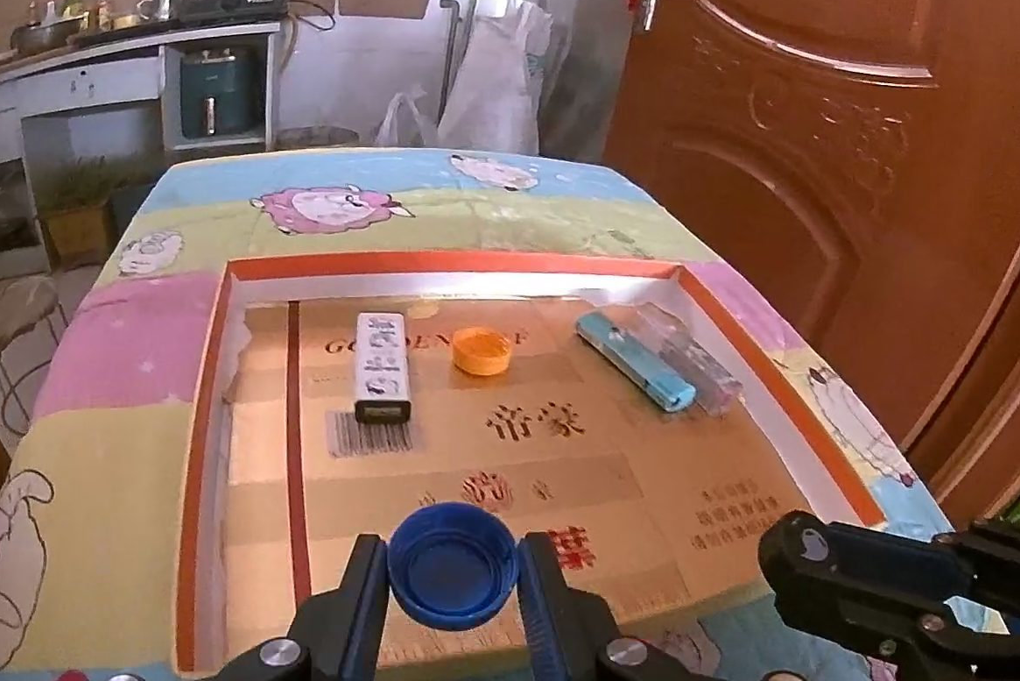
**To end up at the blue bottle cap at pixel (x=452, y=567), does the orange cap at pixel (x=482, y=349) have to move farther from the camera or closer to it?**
closer

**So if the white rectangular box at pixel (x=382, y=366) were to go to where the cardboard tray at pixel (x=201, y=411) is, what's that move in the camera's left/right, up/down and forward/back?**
left 2.7 inches, down 0.8 inches, back 2.0 inches

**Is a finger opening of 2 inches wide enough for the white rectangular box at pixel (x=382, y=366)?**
yep

